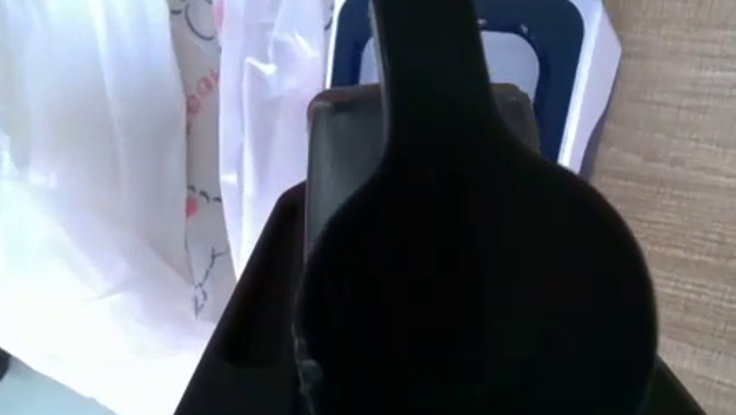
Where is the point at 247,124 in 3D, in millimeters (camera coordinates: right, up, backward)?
(-46, 31, -206)

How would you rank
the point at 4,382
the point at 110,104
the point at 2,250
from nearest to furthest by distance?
the point at 2,250 → the point at 110,104 → the point at 4,382

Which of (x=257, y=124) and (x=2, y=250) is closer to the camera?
(x=257, y=124)

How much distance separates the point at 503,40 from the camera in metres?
0.17

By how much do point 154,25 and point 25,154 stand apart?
0.10 meters

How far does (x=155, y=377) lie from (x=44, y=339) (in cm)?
5.4

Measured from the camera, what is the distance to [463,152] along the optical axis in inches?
2.48

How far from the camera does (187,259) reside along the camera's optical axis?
1.050 feet

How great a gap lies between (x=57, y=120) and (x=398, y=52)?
0.31m

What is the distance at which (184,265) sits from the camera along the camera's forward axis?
31.7cm

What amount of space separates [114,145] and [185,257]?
7.9 cm

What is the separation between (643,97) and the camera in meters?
0.22

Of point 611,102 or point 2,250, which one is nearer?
point 611,102

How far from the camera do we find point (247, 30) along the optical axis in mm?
206

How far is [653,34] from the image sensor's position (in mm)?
215

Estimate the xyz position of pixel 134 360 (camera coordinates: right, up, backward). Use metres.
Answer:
(-0.111, -0.073, -0.252)

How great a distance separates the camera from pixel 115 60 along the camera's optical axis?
0.31 metres

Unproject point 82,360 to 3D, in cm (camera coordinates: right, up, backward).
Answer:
(-13.6, -7.3, -25.1)

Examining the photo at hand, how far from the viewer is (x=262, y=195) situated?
0.20m

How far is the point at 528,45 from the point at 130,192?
0.25m

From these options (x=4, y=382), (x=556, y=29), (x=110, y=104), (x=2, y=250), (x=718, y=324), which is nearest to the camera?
(x=556, y=29)

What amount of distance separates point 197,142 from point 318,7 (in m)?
0.14

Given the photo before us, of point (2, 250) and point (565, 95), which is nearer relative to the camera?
point (565, 95)
